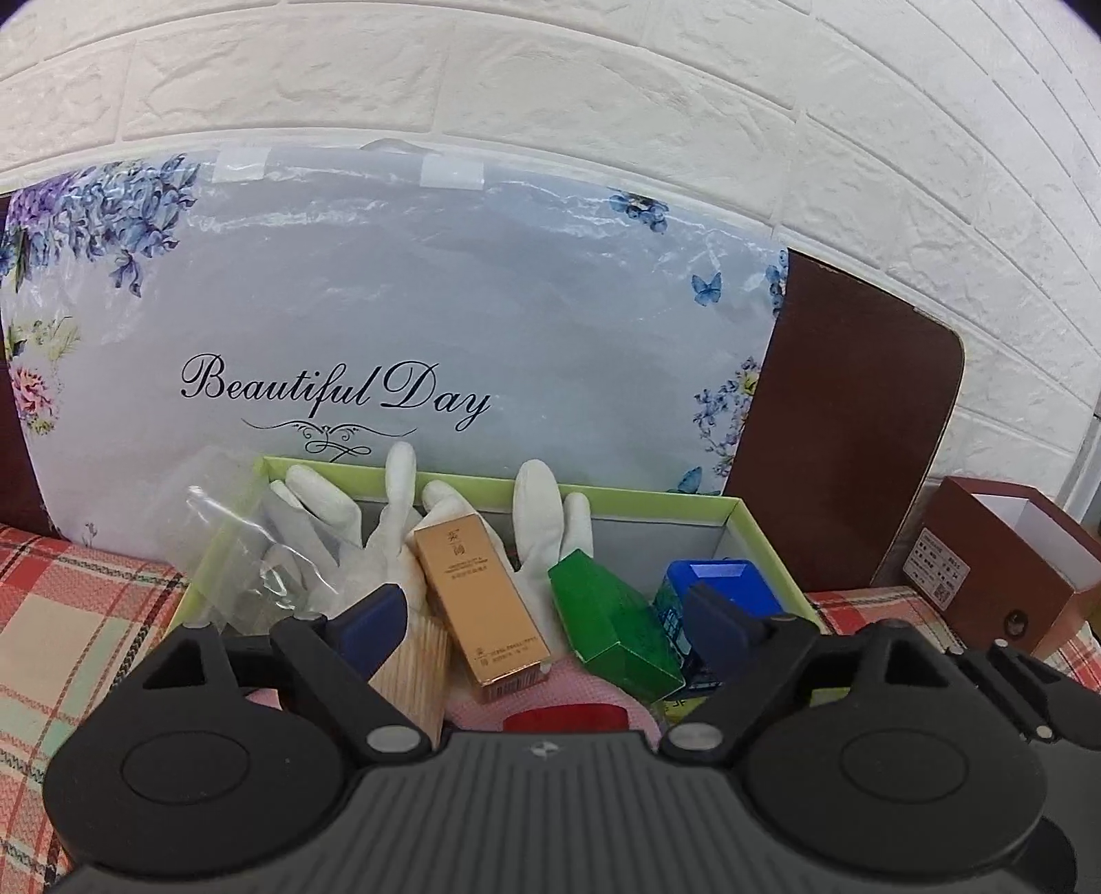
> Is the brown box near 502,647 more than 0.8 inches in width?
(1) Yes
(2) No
(1) Yes
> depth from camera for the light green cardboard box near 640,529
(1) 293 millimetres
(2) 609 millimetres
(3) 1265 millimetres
(1) 293 millimetres
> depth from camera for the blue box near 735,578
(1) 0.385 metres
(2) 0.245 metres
(2) 0.245 metres
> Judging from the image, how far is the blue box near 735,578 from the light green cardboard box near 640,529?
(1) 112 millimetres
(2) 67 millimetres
(2) 67 millimetres
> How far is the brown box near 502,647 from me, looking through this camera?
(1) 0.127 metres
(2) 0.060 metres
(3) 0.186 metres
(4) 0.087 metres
(3) 0.186 metres
